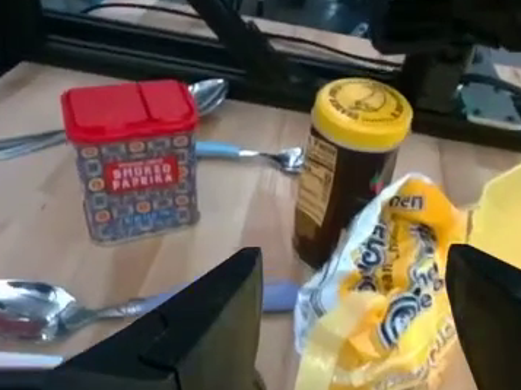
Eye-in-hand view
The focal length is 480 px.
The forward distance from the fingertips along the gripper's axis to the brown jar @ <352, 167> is 12.8cm.
